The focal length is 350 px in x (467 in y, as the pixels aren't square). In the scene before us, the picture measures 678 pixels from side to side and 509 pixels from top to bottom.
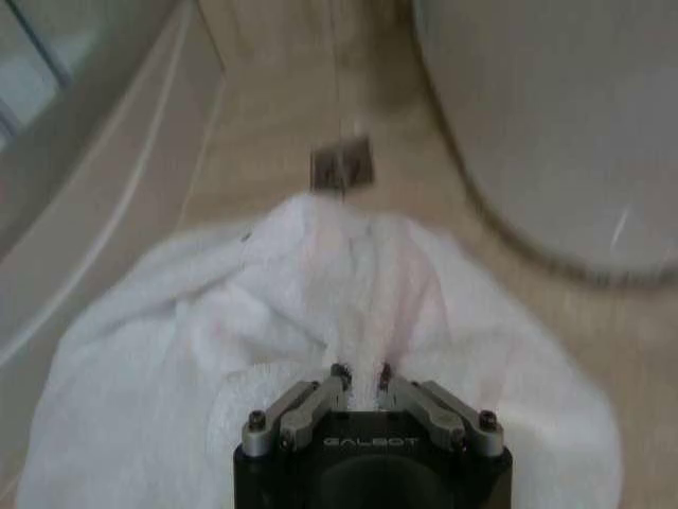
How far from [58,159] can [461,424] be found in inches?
19.46

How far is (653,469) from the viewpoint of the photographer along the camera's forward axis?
0.856 feet

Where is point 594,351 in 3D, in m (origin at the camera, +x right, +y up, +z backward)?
(0.227, -0.061, -0.314)

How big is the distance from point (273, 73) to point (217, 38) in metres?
0.126

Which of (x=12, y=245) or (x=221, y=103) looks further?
(x=221, y=103)

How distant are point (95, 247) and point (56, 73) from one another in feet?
0.531

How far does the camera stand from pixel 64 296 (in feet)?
1.308

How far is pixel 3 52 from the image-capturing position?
0.371 meters

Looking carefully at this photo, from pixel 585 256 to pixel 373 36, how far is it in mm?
593

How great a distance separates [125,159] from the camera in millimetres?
488

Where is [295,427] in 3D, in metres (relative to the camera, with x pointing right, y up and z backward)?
(-0.019, -0.047, -0.130)

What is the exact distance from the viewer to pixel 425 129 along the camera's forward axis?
0.546m

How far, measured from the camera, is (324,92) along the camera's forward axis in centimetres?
68.3

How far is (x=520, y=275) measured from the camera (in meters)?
0.370

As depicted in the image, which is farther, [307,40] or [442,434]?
[307,40]

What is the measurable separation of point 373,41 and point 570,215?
1.864ft

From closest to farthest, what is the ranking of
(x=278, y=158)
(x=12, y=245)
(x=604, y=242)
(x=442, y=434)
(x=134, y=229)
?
(x=442, y=434) < (x=604, y=242) < (x=12, y=245) < (x=134, y=229) < (x=278, y=158)

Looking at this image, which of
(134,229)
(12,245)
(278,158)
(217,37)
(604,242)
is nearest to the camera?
(604,242)

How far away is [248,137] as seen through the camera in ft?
2.153

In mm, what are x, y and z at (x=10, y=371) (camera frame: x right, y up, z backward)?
(-354, -87, -362)

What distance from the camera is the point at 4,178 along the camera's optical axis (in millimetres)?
365

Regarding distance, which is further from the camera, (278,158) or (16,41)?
(278,158)

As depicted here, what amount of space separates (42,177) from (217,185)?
0.243m
